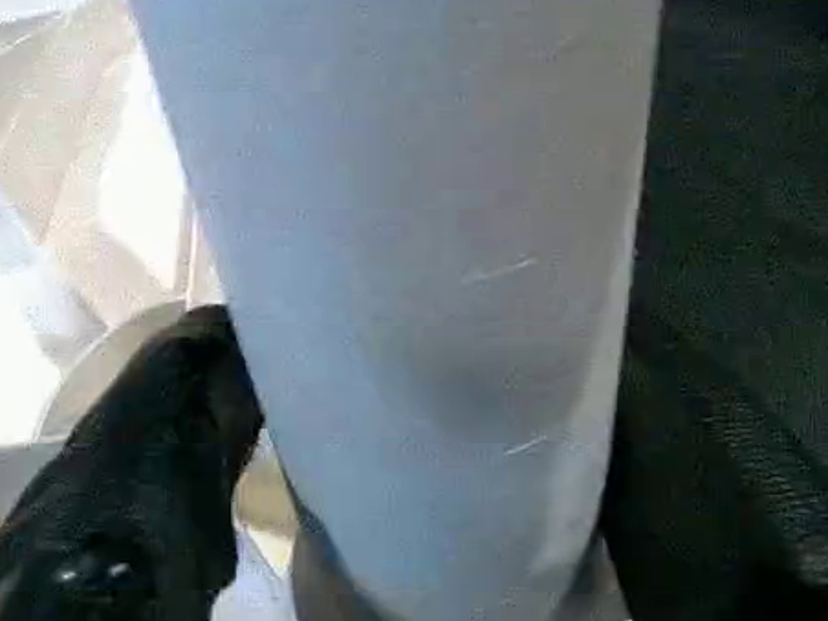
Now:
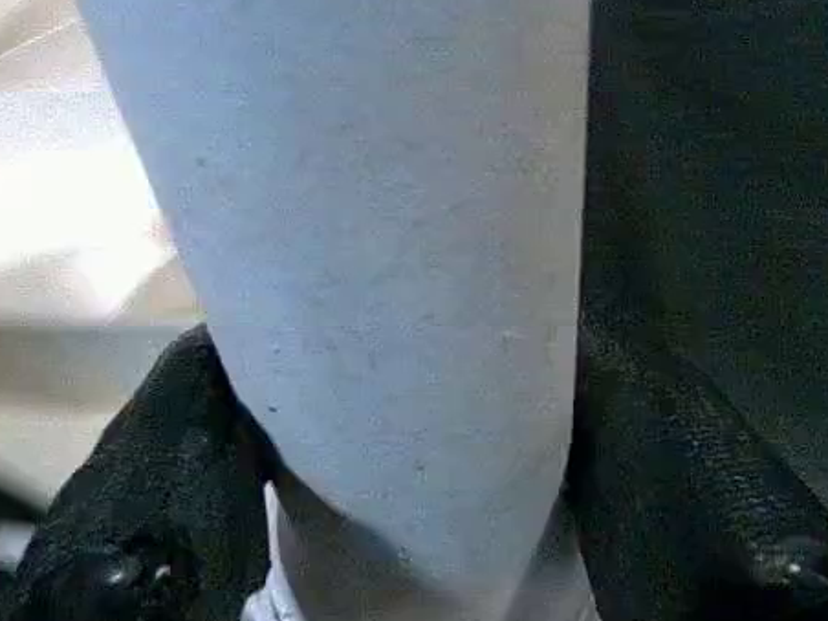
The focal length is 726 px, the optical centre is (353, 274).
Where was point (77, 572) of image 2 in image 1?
on the gripper
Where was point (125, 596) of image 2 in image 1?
on the gripper
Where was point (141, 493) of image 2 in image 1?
on the gripper
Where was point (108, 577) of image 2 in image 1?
on the gripper
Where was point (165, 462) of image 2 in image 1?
on the gripper
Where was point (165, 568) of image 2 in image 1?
on the gripper
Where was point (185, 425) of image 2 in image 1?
on the gripper
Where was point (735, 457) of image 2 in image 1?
on the gripper
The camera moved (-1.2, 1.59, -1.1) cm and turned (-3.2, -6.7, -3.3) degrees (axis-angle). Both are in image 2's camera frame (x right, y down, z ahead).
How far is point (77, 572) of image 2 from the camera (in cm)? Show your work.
Same point in image 1: it moves with the camera, so can't triangulate
Estimated depth ≈ 5.6 cm
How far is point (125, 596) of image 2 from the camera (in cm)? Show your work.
Same point in image 1: it moves with the camera, so can't triangulate
Estimated depth ≈ 5.5 cm
